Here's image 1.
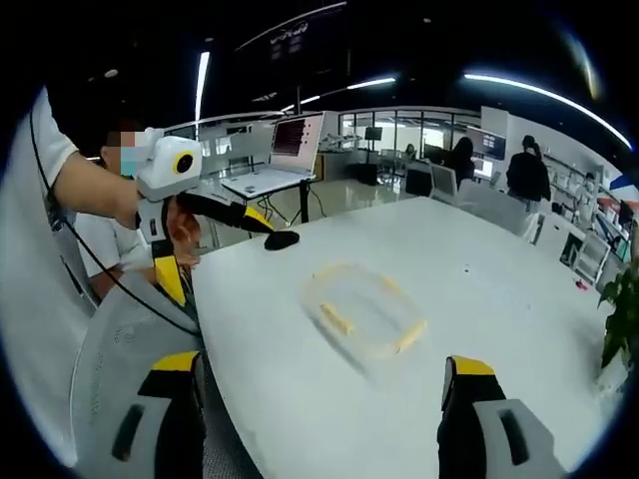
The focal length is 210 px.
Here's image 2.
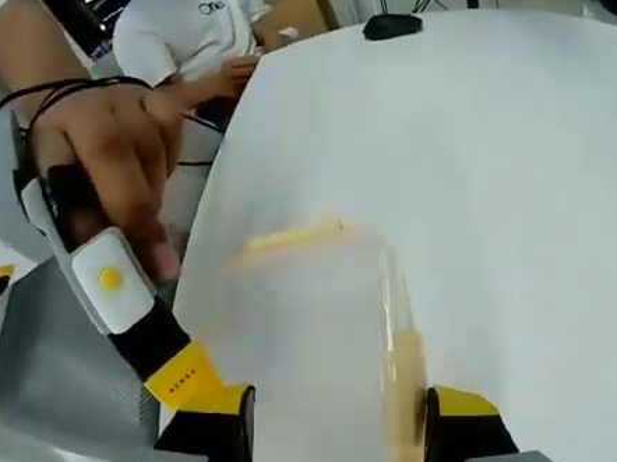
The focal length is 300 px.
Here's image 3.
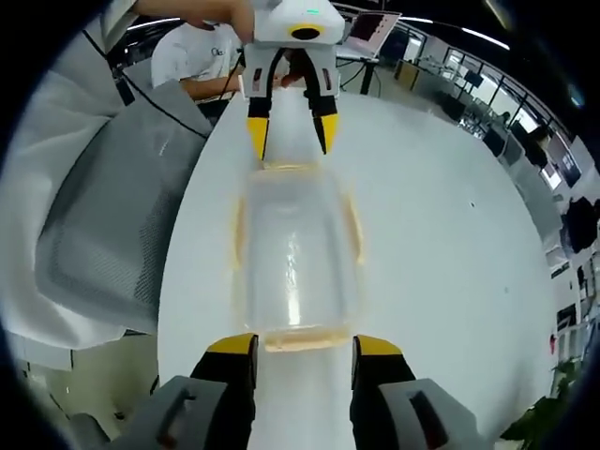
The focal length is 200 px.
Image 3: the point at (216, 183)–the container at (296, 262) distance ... 0.185 metres
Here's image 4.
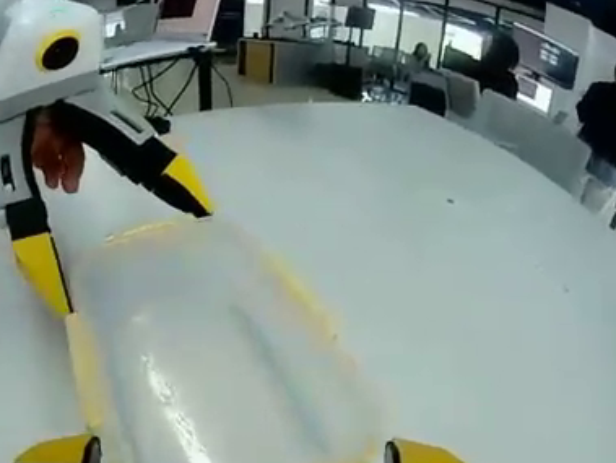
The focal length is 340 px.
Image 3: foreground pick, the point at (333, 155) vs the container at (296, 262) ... the container at (296, 262)
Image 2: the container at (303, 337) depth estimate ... 0.205 metres
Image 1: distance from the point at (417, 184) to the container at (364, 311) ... 4.164 metres
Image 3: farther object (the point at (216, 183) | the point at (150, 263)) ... the point at (216, 183)
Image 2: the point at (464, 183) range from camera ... 0.216 metres
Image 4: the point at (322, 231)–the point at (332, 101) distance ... 4.522 metres
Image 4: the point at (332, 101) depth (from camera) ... 4.492 metres
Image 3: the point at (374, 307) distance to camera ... 0.216 metres
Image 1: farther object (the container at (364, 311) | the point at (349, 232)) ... the point at (349, 232)
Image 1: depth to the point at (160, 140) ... 0.160 metres
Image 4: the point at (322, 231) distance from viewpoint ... 0.356 metres
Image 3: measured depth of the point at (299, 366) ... 0.181 metres
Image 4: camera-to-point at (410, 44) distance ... 5.026 metres
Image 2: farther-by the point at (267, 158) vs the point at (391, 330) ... 0.149 metres
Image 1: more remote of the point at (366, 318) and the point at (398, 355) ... the point at (366, 318)
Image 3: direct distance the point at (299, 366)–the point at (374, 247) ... 0.177 metres
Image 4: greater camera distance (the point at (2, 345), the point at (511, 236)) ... the point at (511, 236)
